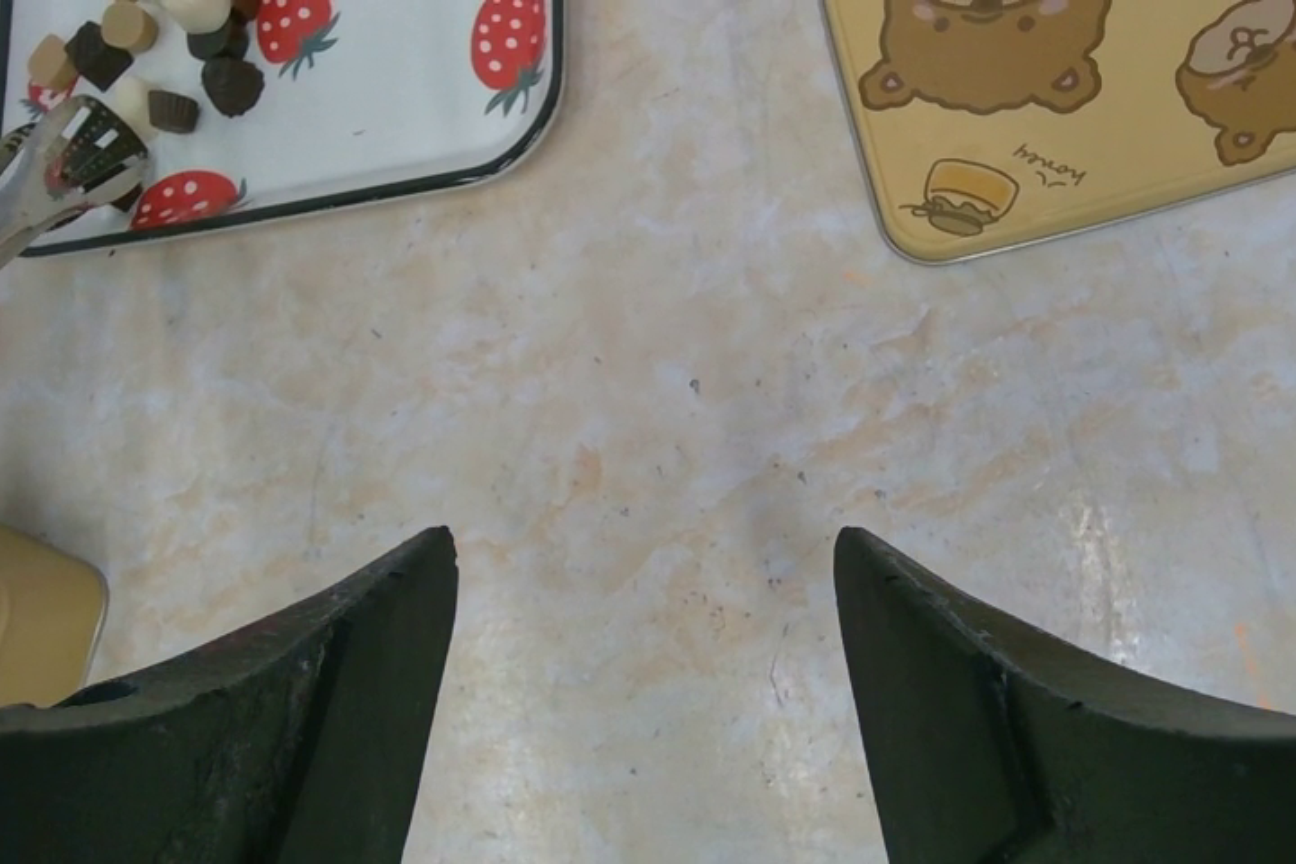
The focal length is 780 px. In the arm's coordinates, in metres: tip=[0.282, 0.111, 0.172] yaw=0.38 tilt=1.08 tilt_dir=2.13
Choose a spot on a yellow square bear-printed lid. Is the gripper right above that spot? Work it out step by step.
Yellow square bear-printed lid: at (1055, 116)
Where the gripper would land: (783, 562)
Offset right in the picture ≈ 0.105 m
Offset up in the picture ≈ 0.156 m
Picture right, in the arm's axes = (cos(yaw), sin(yaw)) = (cos(0.38), sin(0.38)) = (0.929, 0.371)
Picture up, in the arm's axes = (-sin(yaw), cos(yaw)) = (-0.371, 0.929)
Move = offset right × picture right + offset up × picture up = 0.105 × (0.929, 0.371) + 0.156 × (-0.371, 0.929) = (0.040, 0.184) m
Goal = tip + move = (0.282, 0.111) + (0.040, 0.184) = (0.322, 0.295) m
Length of the move = √(0.040² + 0.184²) = 0.188 m
Lined up (within 0.02 m)? 0.188 ≥ 0.02, so no
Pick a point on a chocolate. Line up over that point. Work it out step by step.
Chocolate: at (229, 76)
Where the gripper would land: (783, 562)
Offset right in the picture ≈ -0.270 m
Offset up in the picture ≈ 0.244 m
Picture right, in the arm's axes = (cos(yaw), sin(yaw)) = (cos(0.38), sin(0.38)) = (0.929, 0.371)
Picture up, in the arm's axes = (-sin(yaw), cos(yaw)) = (-0.371, 0.929)
Move = offset right × picture right + offset up × picture up = -0.270 × (0.929, 0.371) + 0.244 × (-0.371, 0.929) = (-0.341, 0.127) m
Goal = tip + move = (0.282, 0.111) + (-0.341, 0.127) = (-0.059, 0.238) m
Length of the move = √((-0.341)² + 0.127²) = 0.364 m
Lined up before moving (within 0.02 m)? 0.364 ≥ 0.02, so no
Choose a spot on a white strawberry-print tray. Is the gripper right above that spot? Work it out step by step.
White strawberry-print tray: at (409, 103)
Where the gripper would land: (783, 562)
Offset right in the picture ≈ -0.170 m
Offset up in the picture ≈ 0.216 m
Picture right, in the arm's axes = (cos(yaw), sin(yaw)) = (cos(0.38), sin(0.38)) = (0.929, 0.371)
Picture up, in the arm's axes = (-sin(yaw), cos(yaw)) = (-0.371, 0.929)
Move = offset right × picture right + offset up × picture up = -0.170 × (0.929, 0.371) + 0.216 × (-0.371, 0.929) = (-0.238, 0.138) m
Goal = tip + move = (0.282, 0.111) + (-0.238, 0.138) = (0.044, 0.249) m
Length of the move = √((-0.238)² + 0.138²) = 0.275 m
Lined up (within 0.02 m)? 0.275 ≥ 0.02, so no
